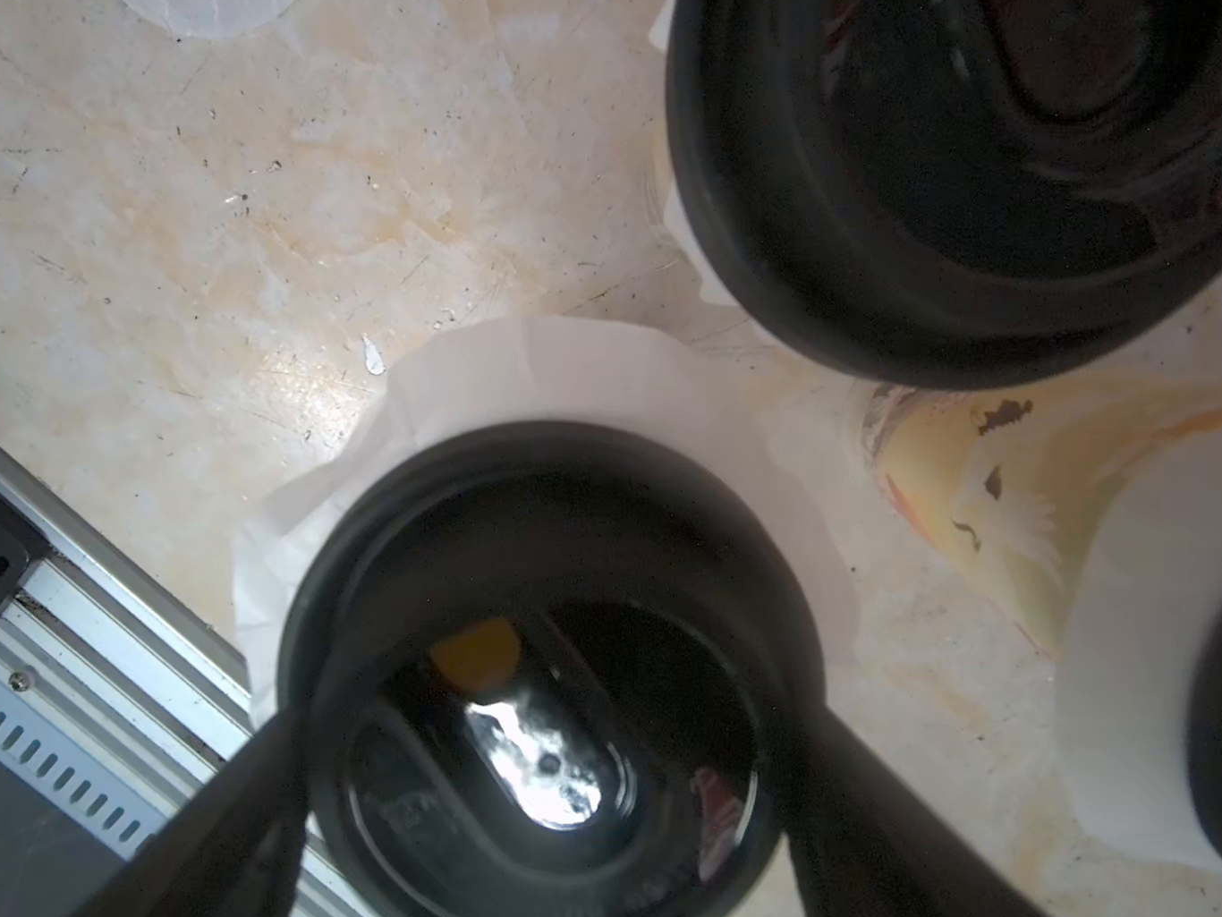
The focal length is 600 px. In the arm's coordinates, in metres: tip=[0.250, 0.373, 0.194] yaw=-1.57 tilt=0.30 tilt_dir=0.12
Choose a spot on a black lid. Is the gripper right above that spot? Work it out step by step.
Black lid: pixel (549, 678)
Going straight down, the gripper lands at: (543, 759)
Error right in the image ≈ 0.001 m
Error up in the image ≈ 0.017 m
Image right, in the arm's axes = (cos(yaw), sin(yaw)) = (cos(-1.57), sin(-1.57)) = (0.001, -1.000)
Image up, in the arm's axes = (-sin(yaw), cos(yaw)) = (1.000, 0.001)
Move = error right × image right + error up × image up = 0.001 × (0.001, -1.000) + 0.017 × (1.000, 0.001) = (0.017, -0.001) m
Goal = tip + move = (0.250, 0.373) + (0.017, -0.001) = (0.267, 0.372) m
Length of the move = √(0.017² + (-0.001)²) = 0.017 m
Lined up (within 0.02 m)? 0.017 < 0.02, so yes
